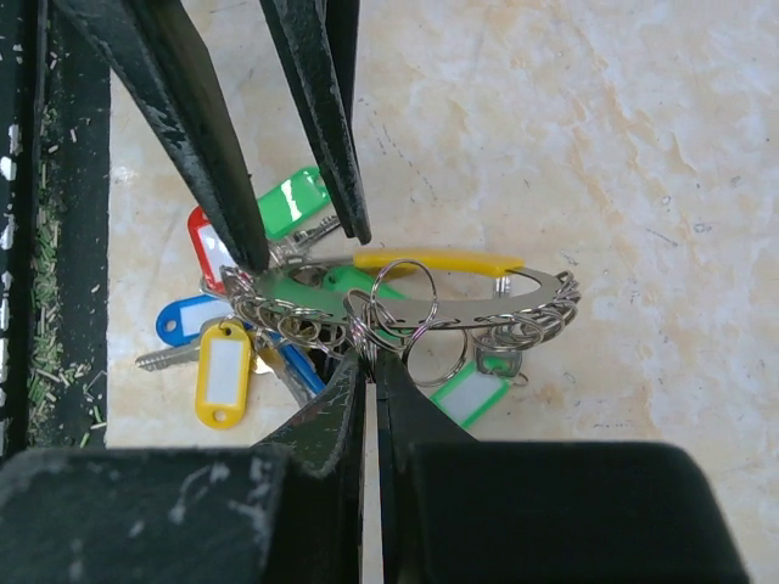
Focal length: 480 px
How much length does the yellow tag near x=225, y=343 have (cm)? around 4.9 cm
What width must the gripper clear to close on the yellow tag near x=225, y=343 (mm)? Approximately 22 mm.
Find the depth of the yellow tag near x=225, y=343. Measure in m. Somewhere near 0.213 m.
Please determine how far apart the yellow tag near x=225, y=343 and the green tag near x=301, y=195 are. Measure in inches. They're about 3.1 in apart.
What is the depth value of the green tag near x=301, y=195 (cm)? 23.5 cm.
